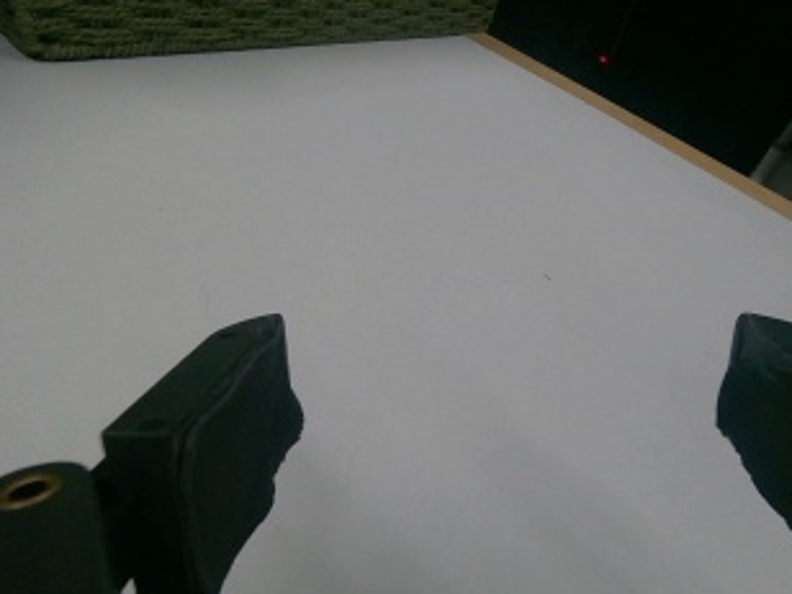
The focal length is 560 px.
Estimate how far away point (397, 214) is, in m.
0.266
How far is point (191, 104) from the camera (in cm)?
29.1
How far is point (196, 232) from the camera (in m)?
0.220
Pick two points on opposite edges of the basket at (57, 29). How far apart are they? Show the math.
Physical size: about 35.1 cm
Edges: (1, 30), (471, 30)
Size in the image = 471 - 1 = 470 px
